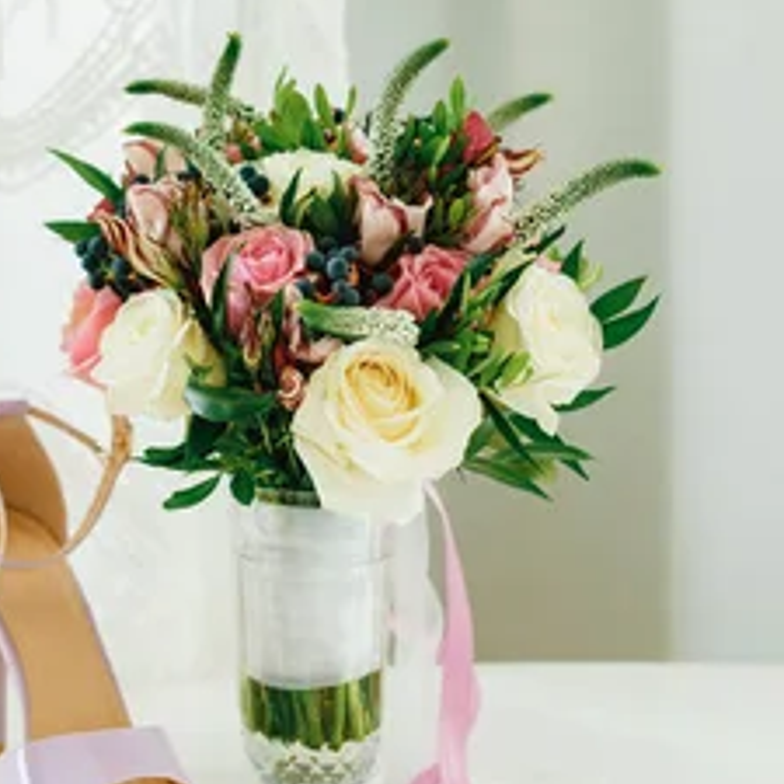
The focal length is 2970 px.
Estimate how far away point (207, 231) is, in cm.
121.5
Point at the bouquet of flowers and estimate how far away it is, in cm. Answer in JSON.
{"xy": [343, 294], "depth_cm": 117.6}
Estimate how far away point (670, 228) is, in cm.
166.9
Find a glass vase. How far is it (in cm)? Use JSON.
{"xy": [311, 646], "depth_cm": 124.6}
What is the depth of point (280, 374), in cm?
118.6
